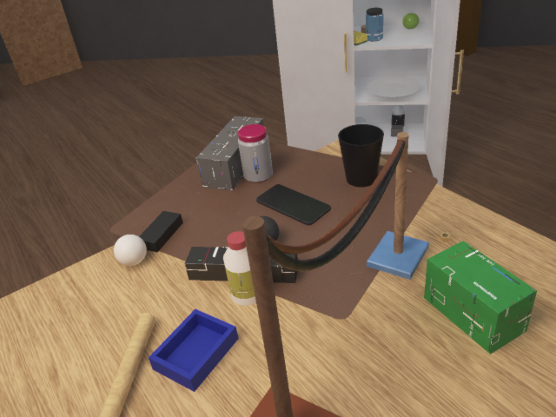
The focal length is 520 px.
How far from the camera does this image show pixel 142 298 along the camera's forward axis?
87.8 centimetres

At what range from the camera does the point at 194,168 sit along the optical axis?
1.21 metres

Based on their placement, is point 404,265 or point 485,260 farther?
point 404,265

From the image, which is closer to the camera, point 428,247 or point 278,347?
point 278,347

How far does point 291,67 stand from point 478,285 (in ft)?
5.53

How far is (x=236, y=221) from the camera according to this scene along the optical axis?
1028mm

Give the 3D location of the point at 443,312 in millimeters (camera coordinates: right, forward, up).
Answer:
(247, 779, -155)

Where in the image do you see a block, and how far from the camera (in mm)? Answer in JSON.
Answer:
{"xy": [161, 230], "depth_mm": 987}

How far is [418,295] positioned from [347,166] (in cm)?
33.9

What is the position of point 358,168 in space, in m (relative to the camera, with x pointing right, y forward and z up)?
(0.161, 1.047, 0.079)

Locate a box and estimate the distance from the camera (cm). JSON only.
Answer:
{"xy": [479, 295], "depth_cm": 69.6}

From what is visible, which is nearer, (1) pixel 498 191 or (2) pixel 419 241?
(2) pixel 419 241

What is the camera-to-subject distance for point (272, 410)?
2.178 feet

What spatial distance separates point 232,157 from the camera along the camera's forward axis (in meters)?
1.09

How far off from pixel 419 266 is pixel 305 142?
1614 millimetres

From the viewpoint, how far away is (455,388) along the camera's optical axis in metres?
0.68

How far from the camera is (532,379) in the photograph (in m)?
0.68

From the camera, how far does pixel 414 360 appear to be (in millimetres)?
721

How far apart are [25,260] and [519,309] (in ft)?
6.13

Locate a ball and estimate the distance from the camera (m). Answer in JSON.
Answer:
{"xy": [129, 250], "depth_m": 0.915}

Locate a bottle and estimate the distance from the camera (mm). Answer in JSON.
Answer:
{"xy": [239, 270], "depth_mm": 795}
